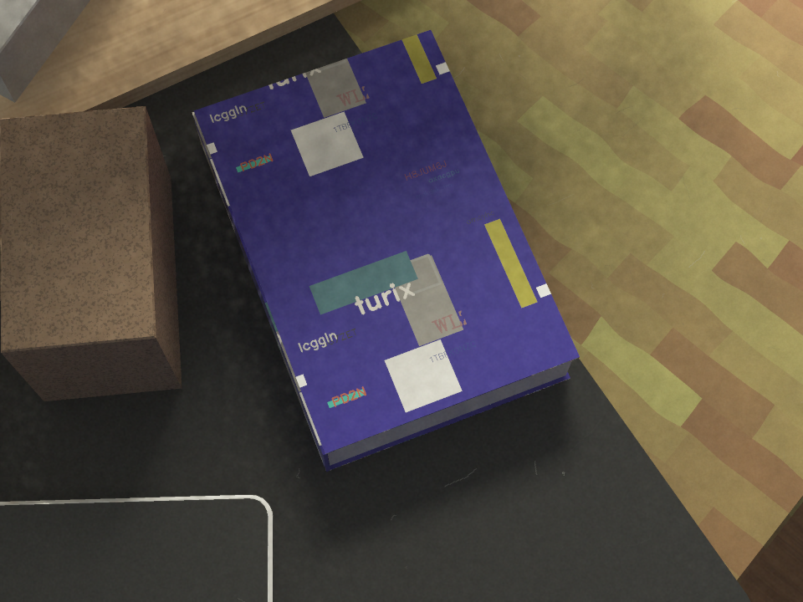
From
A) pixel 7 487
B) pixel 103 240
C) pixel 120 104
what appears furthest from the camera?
pixel 120 104

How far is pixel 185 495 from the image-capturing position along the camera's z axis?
25.26 inches

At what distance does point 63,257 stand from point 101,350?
0.04 meters

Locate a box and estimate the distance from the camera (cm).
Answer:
(88, 255), 59.6 cm

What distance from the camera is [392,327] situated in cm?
63.3

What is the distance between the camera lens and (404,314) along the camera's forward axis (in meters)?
0.64

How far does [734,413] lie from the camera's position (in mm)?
658

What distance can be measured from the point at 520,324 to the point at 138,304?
0.17 meters

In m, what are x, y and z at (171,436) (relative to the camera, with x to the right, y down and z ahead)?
(-0.108, 0.064, 0.651)

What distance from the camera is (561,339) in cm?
63.1

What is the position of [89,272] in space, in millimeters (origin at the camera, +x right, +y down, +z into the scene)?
(-133, -12, 593)

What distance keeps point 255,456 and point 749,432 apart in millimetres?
232

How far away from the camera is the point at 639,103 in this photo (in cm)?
71.2

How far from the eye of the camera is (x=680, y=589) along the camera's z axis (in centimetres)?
63.0

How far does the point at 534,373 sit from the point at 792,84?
221mm

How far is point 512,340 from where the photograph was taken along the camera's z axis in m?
0.63

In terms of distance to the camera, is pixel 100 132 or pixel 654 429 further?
pixel 654 429

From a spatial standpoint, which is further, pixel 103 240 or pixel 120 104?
pixel 120 104
